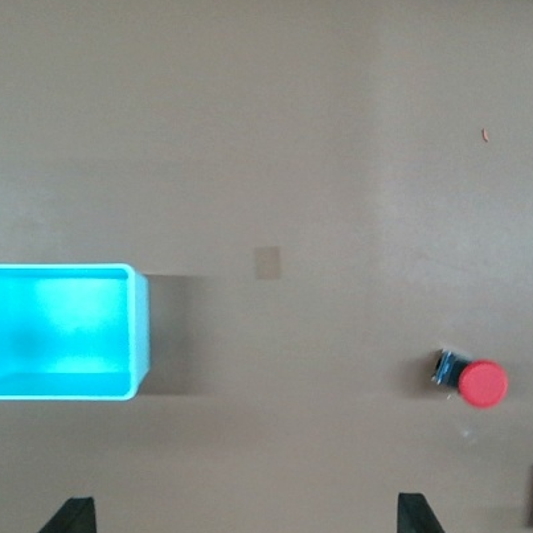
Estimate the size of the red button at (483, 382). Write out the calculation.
Actual size: about 3.9 cm
Edges: (483, 360), (483, 408)
Apparent size = 408 - 360 = 48 px
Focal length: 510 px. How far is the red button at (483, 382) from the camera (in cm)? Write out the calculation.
Depth = focal length * actual size / apparent size = 510 * 3.9 / 48 = 41.4 cm
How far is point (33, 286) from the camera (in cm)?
48.1
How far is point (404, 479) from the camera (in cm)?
49.5
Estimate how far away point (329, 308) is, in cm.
48.0
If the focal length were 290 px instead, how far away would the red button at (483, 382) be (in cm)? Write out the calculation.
Depth = focal length * actual size / apparent size = 290 * 3.9 / 48 = 23.6 cm
